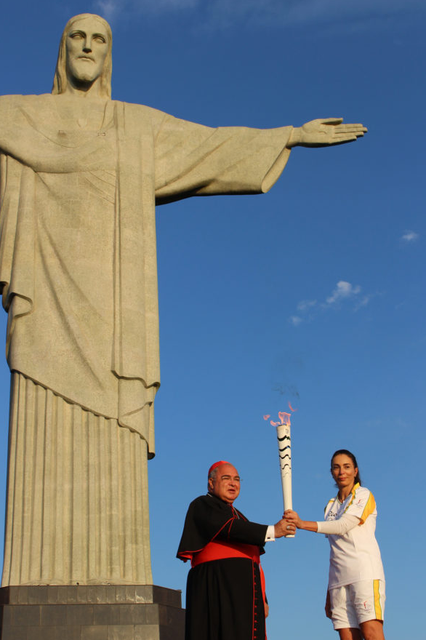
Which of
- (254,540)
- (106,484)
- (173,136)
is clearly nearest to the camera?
(254,540)

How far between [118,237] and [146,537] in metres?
3.07

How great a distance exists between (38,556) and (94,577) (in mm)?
539

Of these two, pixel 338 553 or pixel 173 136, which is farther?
pixel 173 136

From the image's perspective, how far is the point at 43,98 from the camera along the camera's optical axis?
9.39 m

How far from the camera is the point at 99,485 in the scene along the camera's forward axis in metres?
7.88

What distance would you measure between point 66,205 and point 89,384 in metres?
1.96

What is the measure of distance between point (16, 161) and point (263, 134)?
9.25ft

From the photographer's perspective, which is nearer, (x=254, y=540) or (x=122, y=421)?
(x=254, y=540)

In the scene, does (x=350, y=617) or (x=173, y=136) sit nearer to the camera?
(x=350, y=617)

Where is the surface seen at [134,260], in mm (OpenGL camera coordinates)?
(-815, 618, -8752)

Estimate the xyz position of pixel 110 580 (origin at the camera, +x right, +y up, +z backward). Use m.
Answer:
(-0.92, -2.34, -7.50)

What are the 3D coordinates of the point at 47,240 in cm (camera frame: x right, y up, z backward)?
(-170, 82, -864)

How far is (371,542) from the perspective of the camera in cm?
606

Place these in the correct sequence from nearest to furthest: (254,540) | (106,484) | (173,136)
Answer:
(254,540) → (106,484) → (173,136)

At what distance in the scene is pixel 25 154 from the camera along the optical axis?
8.94 meters

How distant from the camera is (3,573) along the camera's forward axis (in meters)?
7.53

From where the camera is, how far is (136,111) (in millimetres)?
9525

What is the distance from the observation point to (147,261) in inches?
351

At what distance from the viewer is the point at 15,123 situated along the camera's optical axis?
9119 millimetres

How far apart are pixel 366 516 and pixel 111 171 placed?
4.73m

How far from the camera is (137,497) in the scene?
26.1 feet

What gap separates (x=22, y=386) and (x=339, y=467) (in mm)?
3369
